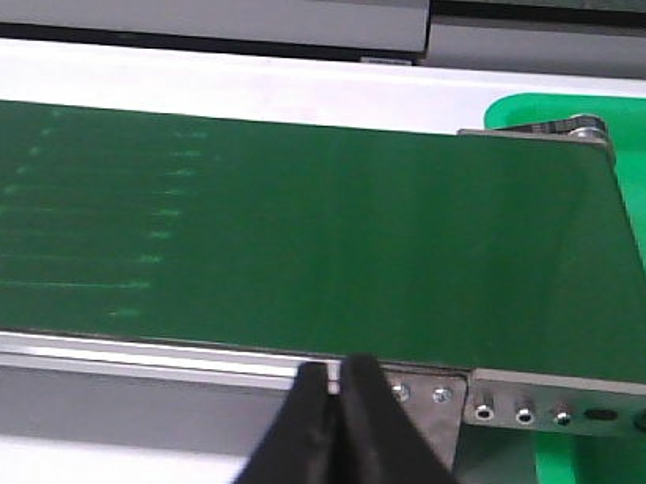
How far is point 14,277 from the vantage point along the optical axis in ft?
1.032

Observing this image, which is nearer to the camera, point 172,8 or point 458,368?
point 458,368

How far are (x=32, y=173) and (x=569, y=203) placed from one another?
24.9 cm

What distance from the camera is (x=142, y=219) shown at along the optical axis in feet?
1.120

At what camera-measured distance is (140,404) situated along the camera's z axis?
1.134 ft

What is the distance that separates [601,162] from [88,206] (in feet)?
0.799

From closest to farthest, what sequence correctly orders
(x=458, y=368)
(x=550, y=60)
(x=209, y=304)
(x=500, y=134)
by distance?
(x=458, y=368) → (x=209, y=304) → (x=500, y=134) → (x=550, y=60)

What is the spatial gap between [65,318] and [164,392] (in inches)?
2.48

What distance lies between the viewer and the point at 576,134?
395 millimetres

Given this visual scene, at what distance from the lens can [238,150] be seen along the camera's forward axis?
380 millimetres

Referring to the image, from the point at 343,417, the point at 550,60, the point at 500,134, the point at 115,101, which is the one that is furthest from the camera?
the point at 550,60

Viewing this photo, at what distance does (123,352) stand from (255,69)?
0.320 m

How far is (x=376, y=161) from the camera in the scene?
37.5cm

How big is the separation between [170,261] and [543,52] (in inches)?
14.35

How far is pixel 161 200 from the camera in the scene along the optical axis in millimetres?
351

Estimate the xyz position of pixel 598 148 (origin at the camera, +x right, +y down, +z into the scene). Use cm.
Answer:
(13.8, -4.7, 38.6)

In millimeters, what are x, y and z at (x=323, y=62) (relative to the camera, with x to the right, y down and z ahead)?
(0, -136, 577)

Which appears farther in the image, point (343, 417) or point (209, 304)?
point (209, 304)

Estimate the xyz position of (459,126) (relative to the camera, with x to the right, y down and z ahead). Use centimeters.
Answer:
(9.3, -7.8, 51.9)

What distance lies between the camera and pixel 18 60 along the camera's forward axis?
22.41 inches

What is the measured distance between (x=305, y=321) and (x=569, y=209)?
137 millimetres

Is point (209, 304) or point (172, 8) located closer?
point (209, 304)

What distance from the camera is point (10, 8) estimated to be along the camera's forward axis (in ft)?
1.886
